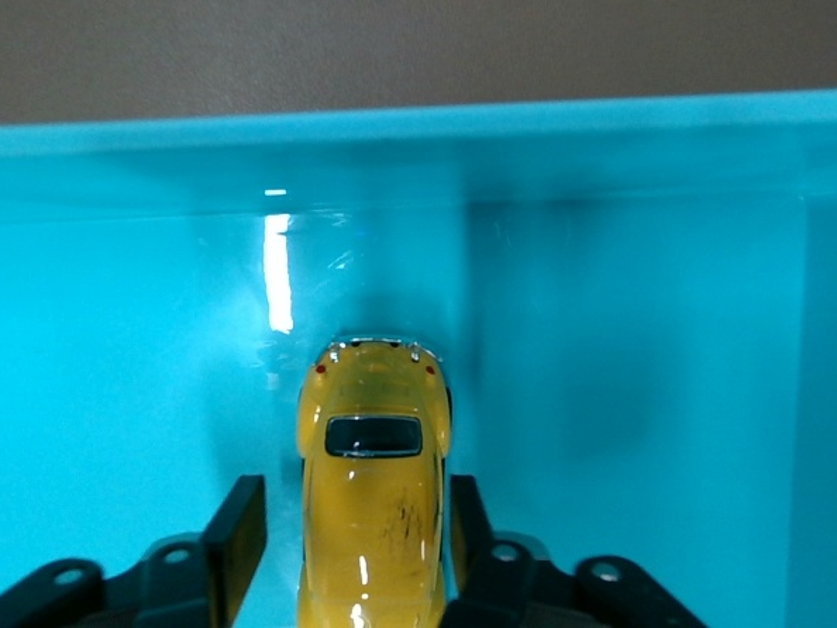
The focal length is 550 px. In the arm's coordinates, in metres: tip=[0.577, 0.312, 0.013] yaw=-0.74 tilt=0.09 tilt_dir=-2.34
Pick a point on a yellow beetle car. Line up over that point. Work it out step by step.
Yellow beetle car: pixel (372, 493)
Going straight down, the gripper lands at: (356, 502)
Error right in the image ≈ 0.006 m
Error up in the image ≈ 0.017 m
Image right, in the arm's axes = (cos(yaw), sin(yaw)) = (cos(-0.74), sin(-0.74)) = (0.738, -0.674)
Image up, in the arm's axes = (-sin(yaw), cos(yaw)) = (0.674, 0.738)
Move = error right × image right + error up × image up = 0.006 × (0.738, -0.674) + 0.017 × (0.674, 0.738) = (0.016, 0.009) m
Goal = tip + move = (0.577, 0.312) + (0.016, 0.009) = (0.593, 0.321) m
Length of the move = √(0.016² + 0.009²) = 0.018 m
Lined up to begin with (within 0.02 m)? 0.018 < 0.02, so yes
